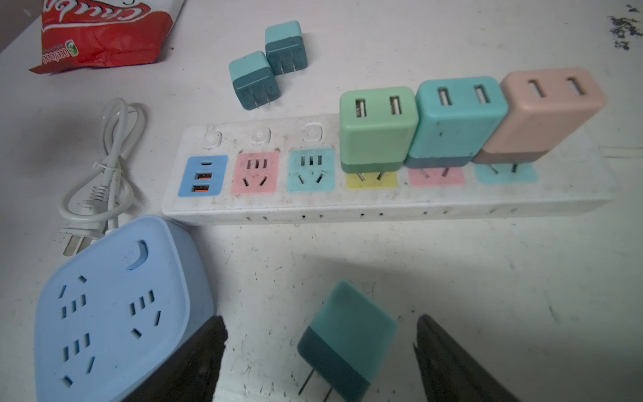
[request] What's the spacing between the jaw tips and the blue cube socket at [251, 71], in inches? No need to be exact.
[reply] 9
[request] Which gripper-frame move puts the fingers right at the power strip at [282, 185], in inches? No need to be exact. Use signs: + is right and down and forward.
[reply] -1, -1, 3
[request] how far away is the teal plug at [349, 335] from the camera in this shot
(Unit: inches) No need to be exact.
[reply] 5
[request] With 2 in more along my pointing direction, would I still be short of the blue round socket block at [126, 302]?
[reply] nope
